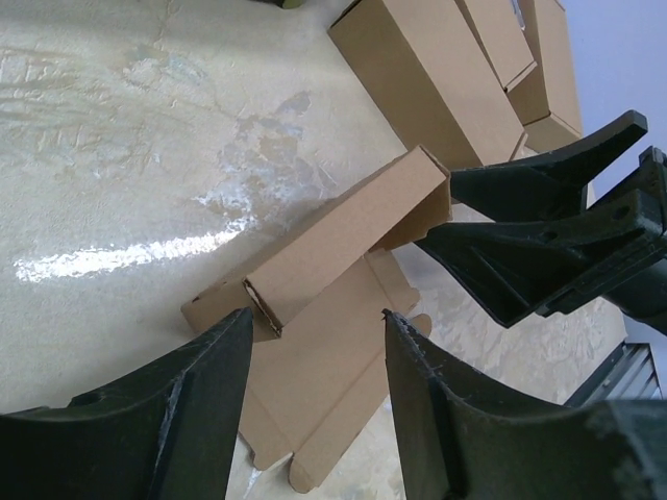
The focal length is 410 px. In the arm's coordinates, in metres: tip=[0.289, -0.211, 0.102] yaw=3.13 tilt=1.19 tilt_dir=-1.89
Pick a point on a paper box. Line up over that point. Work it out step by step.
Paper box: at (492, 21)
Spot straight below the gripper: (219, 331)
Error right in the picture ≈ 0.216 m
Error up in the picture ≈ 0.288 m
Picture right, in the arm's axes = (cos(yaw), sin(yaw)) = (cos(3.13), sin(3.13)) = (-1.000, 0.012)
Picture up, in the arm's axes = (-sin(yaw), cos(yaw)) = (-0.012, -1.000)
Move = error right × picture right + error up × picture up = 0.216 × (-1.000, 0.012) + 0.288 × (-0.012, -1.000) = (-0.219, -0.285) m
Target = tip + move = (0.289, -0.211) + (-0.219, -0.285) = (0.070, -0.496) m
Distance to move = √((-0.219)² + (-0.285)²) = 0.359 m
Already lined up (within 0.02 m)? 0.359 ≥ 0.02, so no
